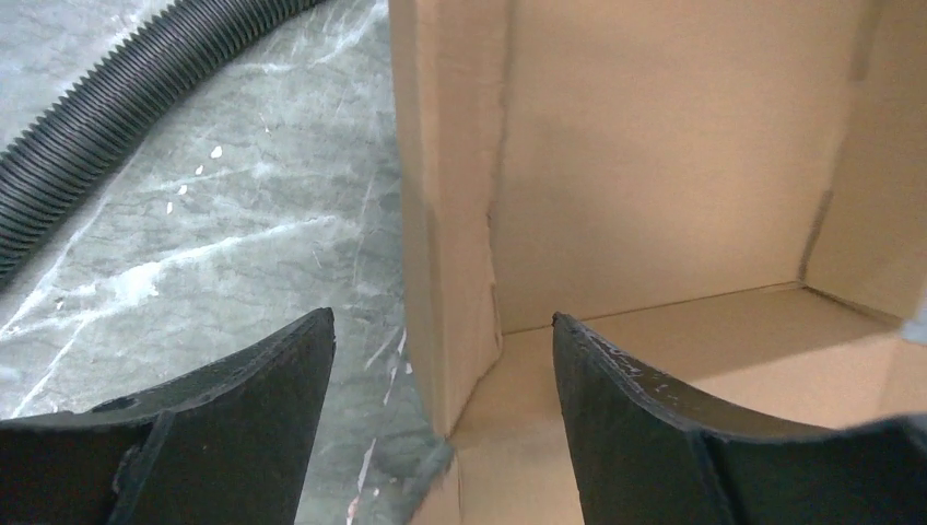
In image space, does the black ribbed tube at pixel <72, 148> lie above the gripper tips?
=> Yes.
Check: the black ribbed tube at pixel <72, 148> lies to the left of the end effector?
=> Yes
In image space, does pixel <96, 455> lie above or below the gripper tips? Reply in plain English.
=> Pixel <96, 455> appears below the gripper tips in the photo.
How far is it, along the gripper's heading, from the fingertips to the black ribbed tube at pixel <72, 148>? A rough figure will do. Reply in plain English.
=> Along the gripper's pointing direction, the black ribbed tube at pixel <72, 148> lies ahead of the fingertips by 6 cm.
